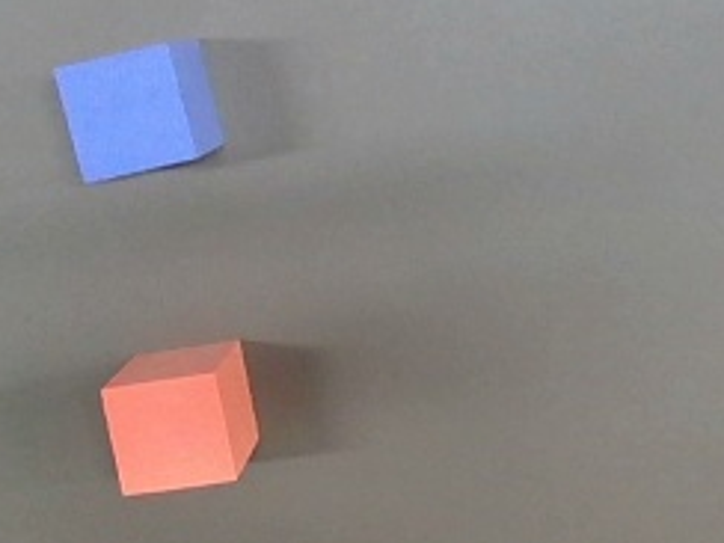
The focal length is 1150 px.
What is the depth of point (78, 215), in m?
0.650
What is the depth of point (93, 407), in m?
0.671
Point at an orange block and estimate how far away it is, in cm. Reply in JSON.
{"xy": [182, 419], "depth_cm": 60.6}
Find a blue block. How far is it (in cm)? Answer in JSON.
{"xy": [140, 108], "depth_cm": 57.2}
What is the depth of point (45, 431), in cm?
67.4
